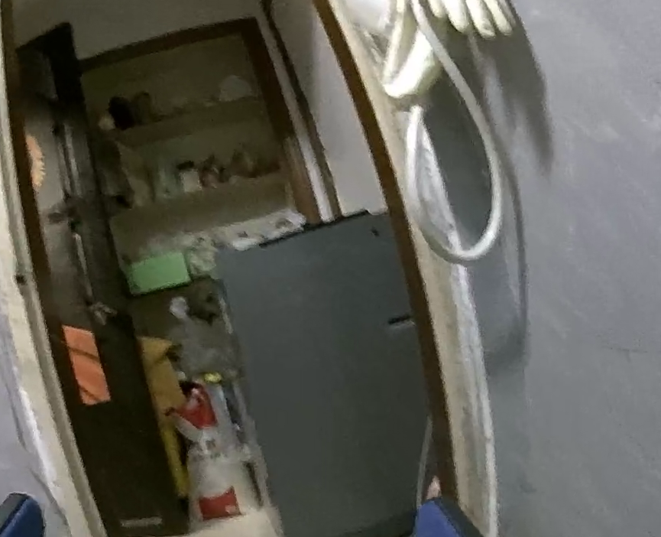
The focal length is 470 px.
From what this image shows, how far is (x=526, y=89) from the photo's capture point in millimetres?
635

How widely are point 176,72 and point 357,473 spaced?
1.893m

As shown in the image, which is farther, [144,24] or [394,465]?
[144,24]

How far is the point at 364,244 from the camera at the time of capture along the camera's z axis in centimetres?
117.8

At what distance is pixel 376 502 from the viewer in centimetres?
110.8

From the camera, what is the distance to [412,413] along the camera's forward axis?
1150 mm

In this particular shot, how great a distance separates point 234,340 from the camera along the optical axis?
107.5 cm

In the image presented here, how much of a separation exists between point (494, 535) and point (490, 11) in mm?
878

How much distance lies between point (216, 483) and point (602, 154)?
152.5 cm

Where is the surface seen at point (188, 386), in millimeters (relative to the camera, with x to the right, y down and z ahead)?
(-522, 432, 1640)

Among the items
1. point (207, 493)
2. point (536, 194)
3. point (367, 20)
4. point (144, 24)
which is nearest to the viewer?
point (536, 194)

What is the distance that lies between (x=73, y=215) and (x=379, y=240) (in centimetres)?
103.4

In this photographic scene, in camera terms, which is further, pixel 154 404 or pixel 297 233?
pixel 154 404

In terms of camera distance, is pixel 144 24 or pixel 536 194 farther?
pixel 144 24

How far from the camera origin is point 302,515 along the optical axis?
1061mm

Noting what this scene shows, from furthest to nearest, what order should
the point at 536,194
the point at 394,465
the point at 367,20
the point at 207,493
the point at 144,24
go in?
the point at 144,24
the point at 207,493
the point at 394,465
the point at 367,20
the point at 536,194

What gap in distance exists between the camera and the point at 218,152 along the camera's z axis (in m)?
2.039

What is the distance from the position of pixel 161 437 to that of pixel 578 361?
52.19 inches

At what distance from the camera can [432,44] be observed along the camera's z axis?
666 millimetres

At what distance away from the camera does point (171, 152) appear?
6.544ft

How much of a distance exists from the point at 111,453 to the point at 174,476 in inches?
9.53

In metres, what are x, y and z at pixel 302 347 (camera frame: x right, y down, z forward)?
(-0.066, 0.186, 1.097)

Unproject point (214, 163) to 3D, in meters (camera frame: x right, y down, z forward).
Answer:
(-0.495, -0.480, 2.029)
